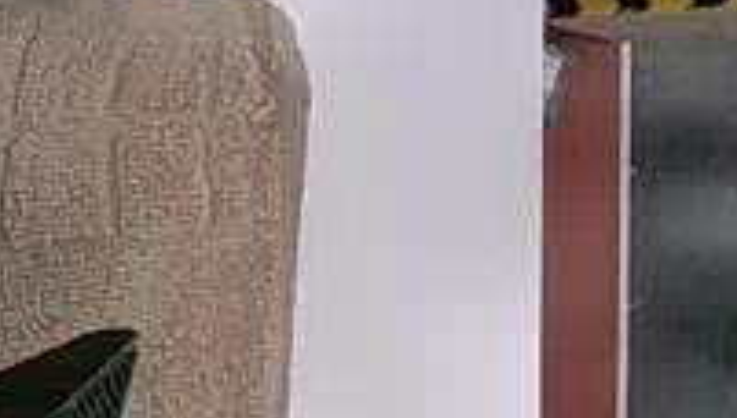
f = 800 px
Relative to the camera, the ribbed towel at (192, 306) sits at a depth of 242 mm.
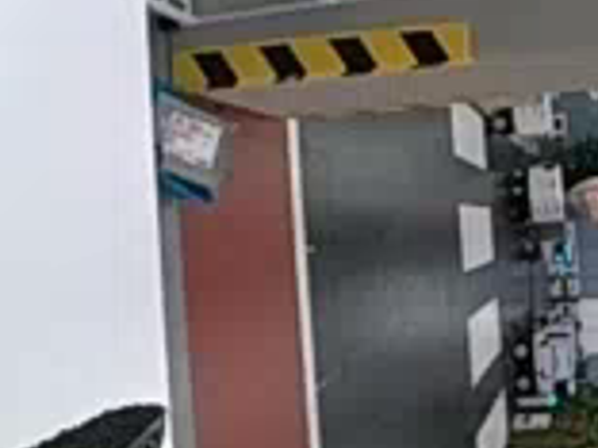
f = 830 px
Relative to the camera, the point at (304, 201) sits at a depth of 3481 mm.
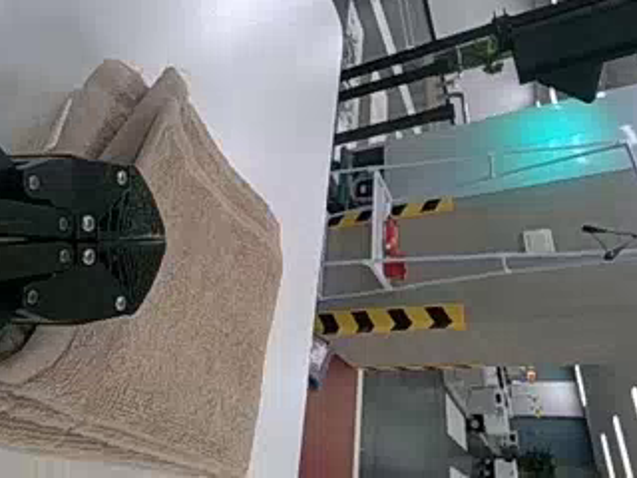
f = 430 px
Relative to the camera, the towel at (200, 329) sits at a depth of 255 mm.
